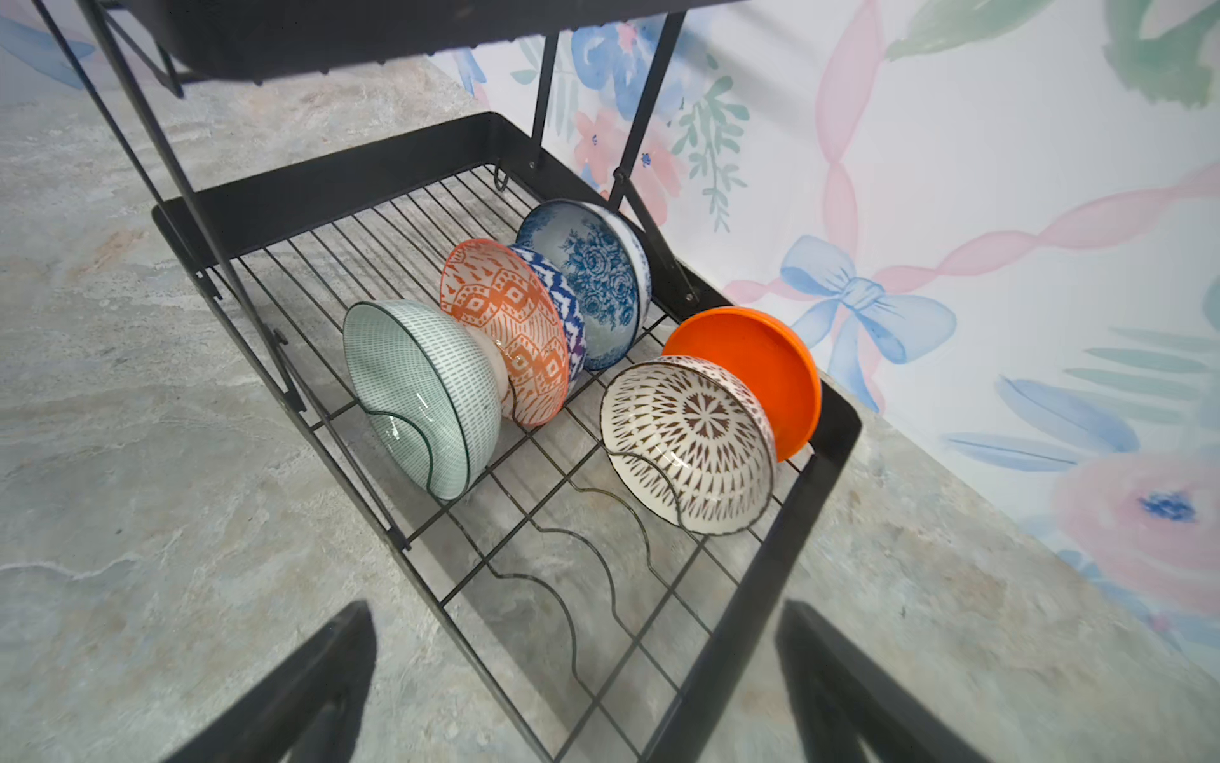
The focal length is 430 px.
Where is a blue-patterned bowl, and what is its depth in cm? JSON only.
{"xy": [548, 274], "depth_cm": 24.1}
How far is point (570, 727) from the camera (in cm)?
23.4
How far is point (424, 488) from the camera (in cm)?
26.6
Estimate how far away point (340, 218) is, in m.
0.384
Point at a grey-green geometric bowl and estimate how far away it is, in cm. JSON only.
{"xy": [442, 379], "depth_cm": 19.6}
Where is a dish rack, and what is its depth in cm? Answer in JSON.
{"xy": [603, 613], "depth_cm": 26.5}
